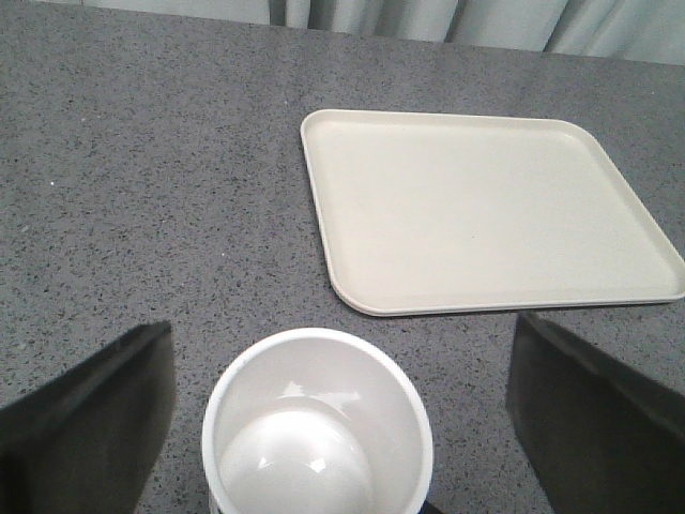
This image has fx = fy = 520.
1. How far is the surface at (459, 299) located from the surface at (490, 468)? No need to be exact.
Approximately 5 inches.
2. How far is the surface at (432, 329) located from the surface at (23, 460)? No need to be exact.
Approximately 12 inches.
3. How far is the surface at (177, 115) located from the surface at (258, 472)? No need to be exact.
Approximately 12 inches.
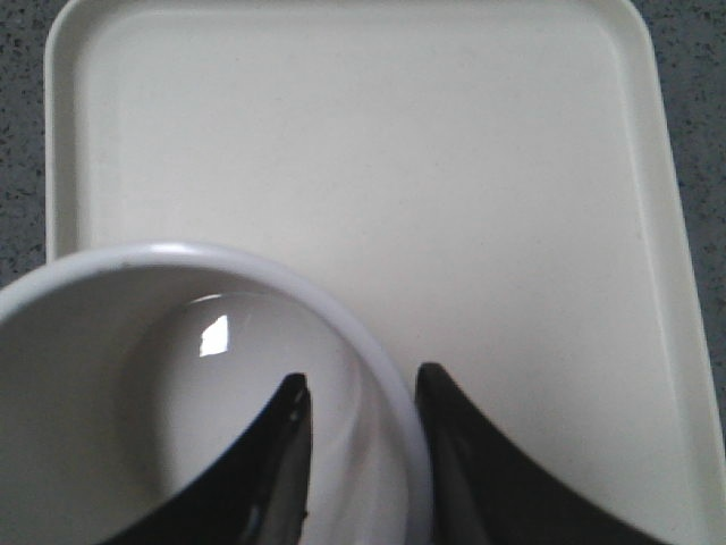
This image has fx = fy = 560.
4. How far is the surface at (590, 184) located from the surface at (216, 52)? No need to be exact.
Approximately 6 inches.
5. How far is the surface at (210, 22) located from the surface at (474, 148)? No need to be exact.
Approximately 4 inches.
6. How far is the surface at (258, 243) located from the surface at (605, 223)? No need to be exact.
Approximately 5 inches.
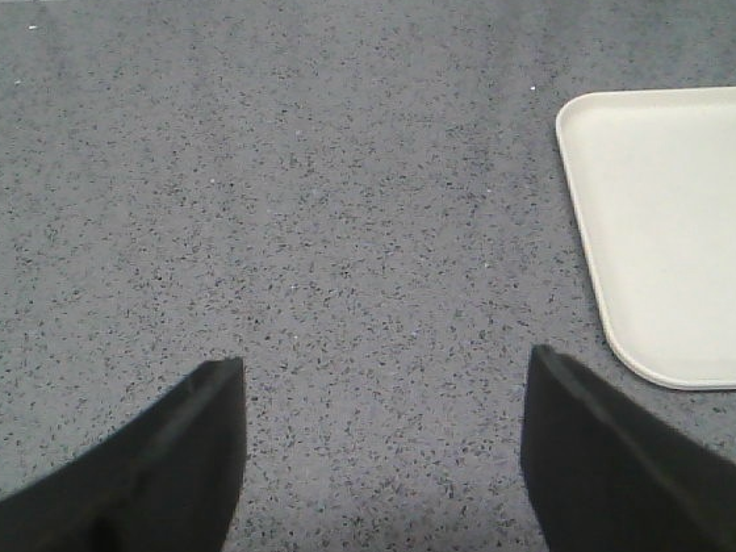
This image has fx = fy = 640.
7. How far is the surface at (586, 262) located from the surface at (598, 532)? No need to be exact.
Approximately 12 inches.
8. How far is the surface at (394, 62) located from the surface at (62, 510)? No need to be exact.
Approximately 18 inches.
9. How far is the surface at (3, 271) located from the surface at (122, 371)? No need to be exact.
Approximately 4 inches.
